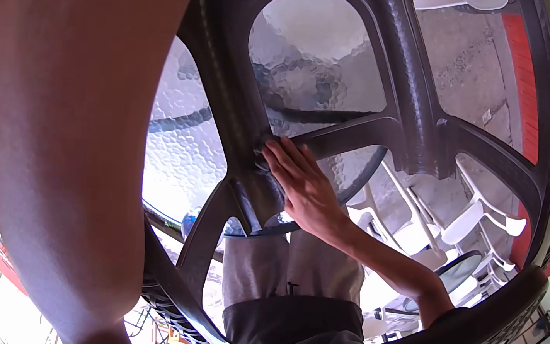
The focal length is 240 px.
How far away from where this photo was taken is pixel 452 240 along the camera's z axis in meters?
1.242

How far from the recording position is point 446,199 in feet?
5.359

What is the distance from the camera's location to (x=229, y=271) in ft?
1.784

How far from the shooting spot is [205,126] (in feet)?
1.268

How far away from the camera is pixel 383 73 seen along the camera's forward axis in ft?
1.011

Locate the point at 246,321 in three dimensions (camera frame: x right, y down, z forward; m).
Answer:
(-0.068, 0.321, 0.433)

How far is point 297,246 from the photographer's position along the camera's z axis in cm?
56.1

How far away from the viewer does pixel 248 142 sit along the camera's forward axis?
37.8 cm

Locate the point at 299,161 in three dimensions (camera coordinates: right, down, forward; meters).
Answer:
(0.038, -0.016, 0.366)

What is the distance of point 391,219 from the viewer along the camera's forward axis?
1668 millimetres

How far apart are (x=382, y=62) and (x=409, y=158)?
0.189 m

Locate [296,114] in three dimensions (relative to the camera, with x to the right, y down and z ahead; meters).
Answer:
(0.035, -0.095, 0.389)

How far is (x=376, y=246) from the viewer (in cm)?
35.9

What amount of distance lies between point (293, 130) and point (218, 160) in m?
0.146

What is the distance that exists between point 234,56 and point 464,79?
4.790 ft

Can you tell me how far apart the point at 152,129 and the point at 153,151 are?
0.155 ft
